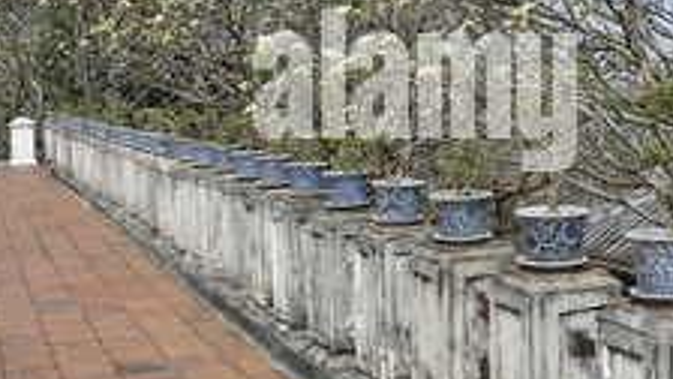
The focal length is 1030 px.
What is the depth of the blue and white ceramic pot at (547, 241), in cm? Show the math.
Edges: (514, 216), (589, 216)
True span ≈ 25.1 cm
Apparent span = 589 − 514 = 75 px
Distance from the camera = focal length × true span ÷ apparent span = 1030 × 25.1 ÷ 75 = 344.7 cm
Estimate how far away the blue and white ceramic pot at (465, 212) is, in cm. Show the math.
Edges: (429, 200), (494, 200)
True span ≈ 25.2 cm
Apparent span = 494 − 429 = 65 px
Distance from the camera = focal length × true span ÷ apparent span = 1030 × 25.2 ÷ 65 = 399.3 cm
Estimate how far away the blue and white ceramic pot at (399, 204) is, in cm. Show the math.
Edges: (374, 201), (423, 201)
True span ≈ 22.2 cm
Apparent span = 423 − 374 = 49 px
Distance from the camera = focal length × true span ÷ apparent span = 1030 × 22.2 ÷ 49 = 466.7 cm
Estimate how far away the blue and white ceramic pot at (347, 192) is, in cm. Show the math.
Edges: (325, 190), (368, 190)
True span ≈ 22.2 cm
Apparent span = 368 − 325 = 43 px
Distance from the camera = focal length × true span ÷ apparent span = 1030 × 22.2 ÷ 43 = 531.8 cm
